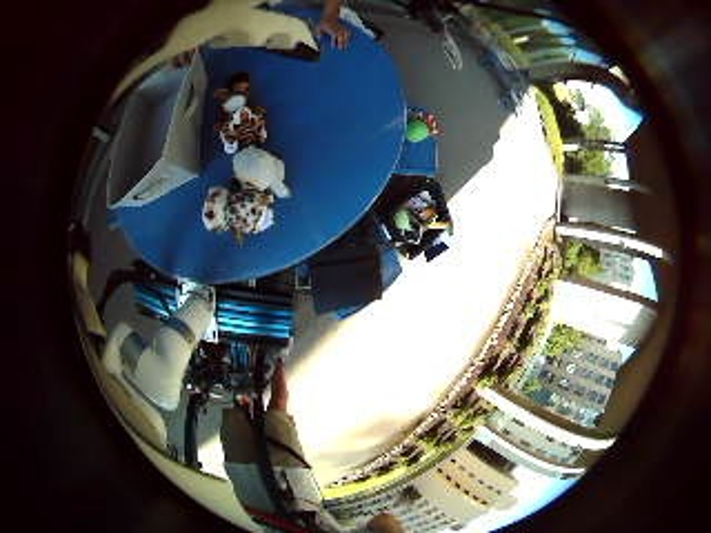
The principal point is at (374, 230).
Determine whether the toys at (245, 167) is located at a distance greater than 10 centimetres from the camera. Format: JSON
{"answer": true}
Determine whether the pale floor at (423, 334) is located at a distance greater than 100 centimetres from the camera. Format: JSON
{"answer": true}
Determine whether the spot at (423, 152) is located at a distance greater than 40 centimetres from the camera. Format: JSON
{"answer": true}
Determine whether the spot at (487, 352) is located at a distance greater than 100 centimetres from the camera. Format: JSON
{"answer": true}
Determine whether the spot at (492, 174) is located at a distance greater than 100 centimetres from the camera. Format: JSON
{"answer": true}
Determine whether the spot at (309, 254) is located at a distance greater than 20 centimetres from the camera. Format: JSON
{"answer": true}
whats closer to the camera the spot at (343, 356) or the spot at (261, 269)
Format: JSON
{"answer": "spot at (261, 269)"}
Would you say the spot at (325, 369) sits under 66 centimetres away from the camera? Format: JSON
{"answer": false}
